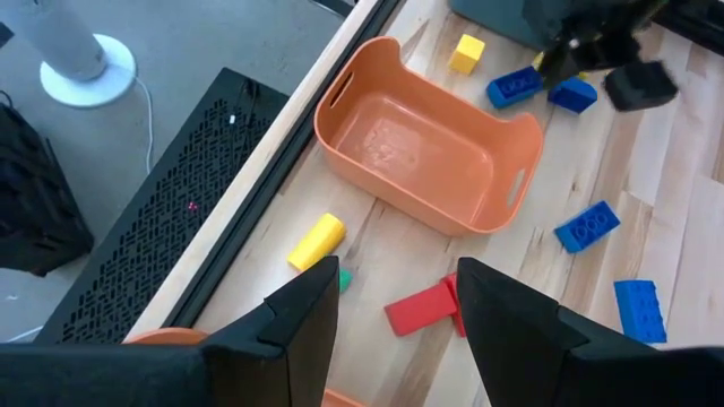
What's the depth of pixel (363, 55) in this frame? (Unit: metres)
0.368 metres.
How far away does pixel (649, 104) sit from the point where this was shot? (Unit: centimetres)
29.6 centimetres.
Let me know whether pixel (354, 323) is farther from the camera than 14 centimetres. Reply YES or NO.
YES.
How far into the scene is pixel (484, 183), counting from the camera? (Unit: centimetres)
42.1 centimetres.
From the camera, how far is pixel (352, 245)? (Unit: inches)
15.1 inches.
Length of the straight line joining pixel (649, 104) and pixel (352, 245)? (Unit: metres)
0.289 metres.
